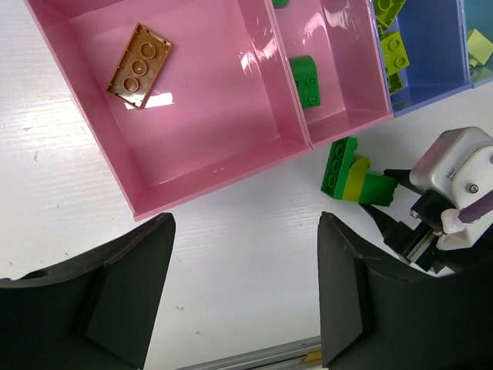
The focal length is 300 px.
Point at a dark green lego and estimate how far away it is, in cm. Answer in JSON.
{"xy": [306, 80], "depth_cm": 27.5}
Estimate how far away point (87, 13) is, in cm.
24.8
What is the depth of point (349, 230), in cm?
11.9
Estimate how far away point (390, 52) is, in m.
0.261
